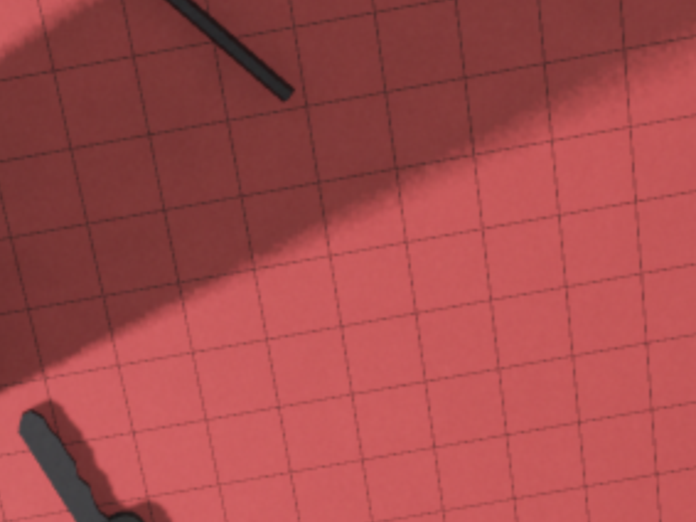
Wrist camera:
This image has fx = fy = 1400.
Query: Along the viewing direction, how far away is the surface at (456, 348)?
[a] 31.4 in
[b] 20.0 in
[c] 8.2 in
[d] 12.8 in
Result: [d] 12.8 in
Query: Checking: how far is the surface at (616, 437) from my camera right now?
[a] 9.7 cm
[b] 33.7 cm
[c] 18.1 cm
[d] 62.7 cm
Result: [b] 33.7 cm
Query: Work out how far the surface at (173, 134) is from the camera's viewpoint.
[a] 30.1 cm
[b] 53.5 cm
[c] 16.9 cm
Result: [a] 30.1 cm
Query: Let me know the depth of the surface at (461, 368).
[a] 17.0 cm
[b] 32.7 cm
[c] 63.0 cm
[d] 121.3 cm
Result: [b] 32.7 cm
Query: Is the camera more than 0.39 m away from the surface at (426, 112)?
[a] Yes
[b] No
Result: [b] No
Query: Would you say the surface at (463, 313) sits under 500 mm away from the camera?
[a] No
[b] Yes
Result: [b] Yes
